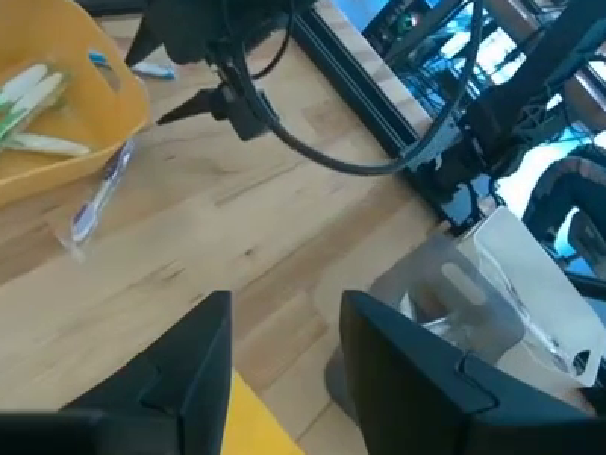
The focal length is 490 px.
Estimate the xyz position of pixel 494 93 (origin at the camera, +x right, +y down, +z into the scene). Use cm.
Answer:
(22.5, -15.9, 60.4)

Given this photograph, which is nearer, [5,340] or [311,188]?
[5,340]

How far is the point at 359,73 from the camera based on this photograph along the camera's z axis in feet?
2.464

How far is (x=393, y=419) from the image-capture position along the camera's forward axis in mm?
80

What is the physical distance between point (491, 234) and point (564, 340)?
0.152 metres

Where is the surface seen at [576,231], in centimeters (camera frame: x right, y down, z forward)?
(117.6, 1.5, 225.3)

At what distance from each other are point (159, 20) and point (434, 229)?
0.452 meters

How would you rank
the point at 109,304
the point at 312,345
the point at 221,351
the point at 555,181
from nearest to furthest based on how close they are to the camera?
1. the point at 221,351
2. the point at 109,304
3. the point at 312,345
4. the point at 555,181

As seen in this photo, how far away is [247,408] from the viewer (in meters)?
0.379

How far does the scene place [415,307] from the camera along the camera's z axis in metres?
0.561

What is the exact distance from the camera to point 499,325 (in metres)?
0.534

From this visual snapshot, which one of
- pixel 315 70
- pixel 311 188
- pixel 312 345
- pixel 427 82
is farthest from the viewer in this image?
pixel 427 82

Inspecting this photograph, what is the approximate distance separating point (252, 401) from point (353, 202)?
293mm

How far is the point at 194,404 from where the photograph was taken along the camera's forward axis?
6.1 centimetres

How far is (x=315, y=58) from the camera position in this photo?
2.368 ft

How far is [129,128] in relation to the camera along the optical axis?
0.377 m

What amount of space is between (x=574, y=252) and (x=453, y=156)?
1.927 meters

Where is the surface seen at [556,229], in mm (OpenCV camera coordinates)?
(1117, 9, 2299)

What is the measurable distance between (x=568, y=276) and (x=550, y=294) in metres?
0.044

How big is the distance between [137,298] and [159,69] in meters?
0.264

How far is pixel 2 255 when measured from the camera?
326 mm

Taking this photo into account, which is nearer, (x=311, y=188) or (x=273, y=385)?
(x=273, y=385)

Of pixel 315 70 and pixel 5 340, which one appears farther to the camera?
pixel 315 70
